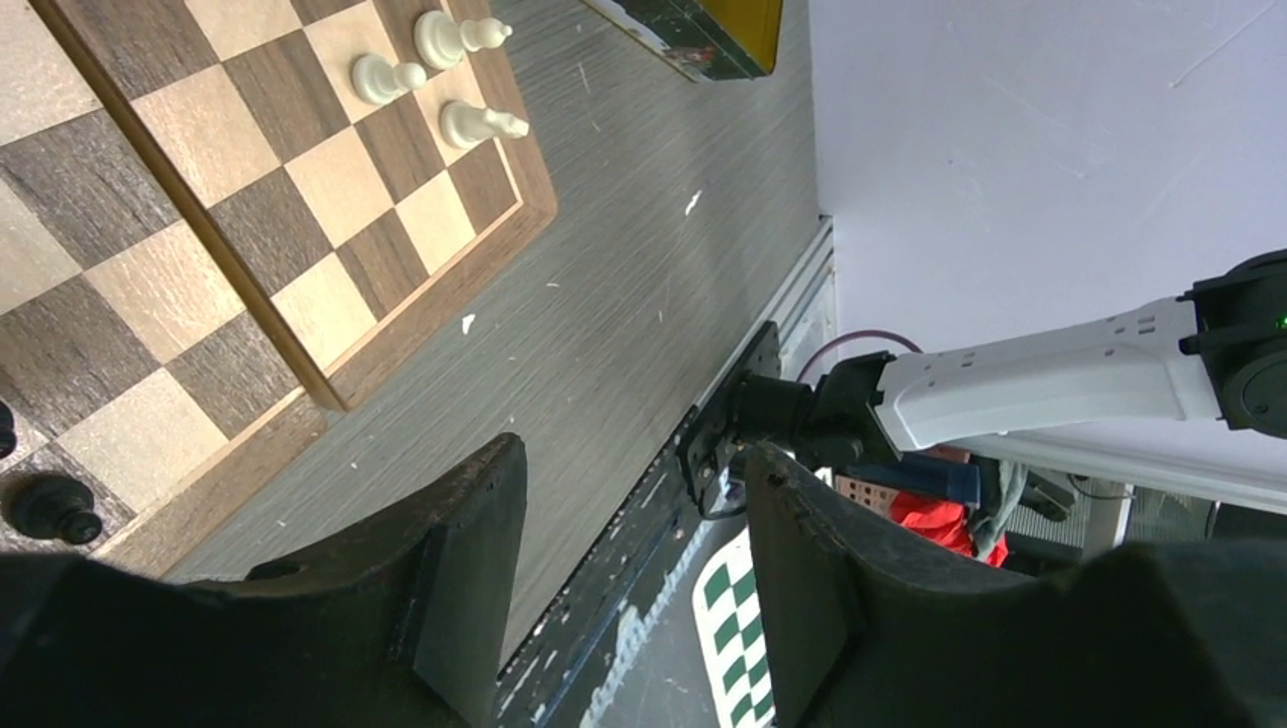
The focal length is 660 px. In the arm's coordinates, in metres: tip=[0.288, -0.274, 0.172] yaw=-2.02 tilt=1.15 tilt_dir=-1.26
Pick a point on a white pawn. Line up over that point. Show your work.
White pawn: pixel (443, 37)
Where the gripper would land: (299, 382)
Error right in the picture ≈ 0.061 m
Error up in the picture ≈ 0.120 m
Picture right, in the arm's axes = (cos(yaw), sin(yaw)) = (cos(-2.02), sin(-2.02)) = (-0.434, -0.901)
Picture up, in the arm's axes = (-sin(yaw), cos(yaw)) = (0.901, -0.434)
Move = error right * picture right + error up * picture up = 0.061 * (-0.434, -0.901) + 0.120 * (0.901, -0.434) = (0.082, -0.107) m
Goal = tip + move = (0.288, -0.274) + (0.082, -0.107) = (0.370, -0.381) m
Distance to move = sqrt(0.082^2 + (-0.107)^2) = 0.135 m
Already lined up (within 0.02 m)? 0.135 >= 0.02, so no
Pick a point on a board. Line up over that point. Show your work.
Board: pixel (360, 220)
Where the gripper would land: (299, 382)
Error right in the picture ≈ 0.025 m
Error up in the picture ≈ 0.053 m
Picture right, in the arm's axes = (cos(yaw), sin(yaw)) = (cos(-2.02), sin(-2.02)) = (-0.434, -0.901)
Picture up, in the arm's axes = (-sin(yaw), cos(yaw)) = (0.901, -0.434)
Move = error right * picture right + error up * picture up = 0.025 * (-0.434, -0.901) + 0.053 * (0.901, -0.434) = (0.037, -0.046) m
Goal = tip + move = (0.288, -0.274) + (0.037, -0.046) = (0.325, -0.320) m
Distance to move = sqrt(0.037^2 + (-0.046)^2) = 0.059 m
Already lined up (within 0.02 m)? 0.059 >= 0.02, so no
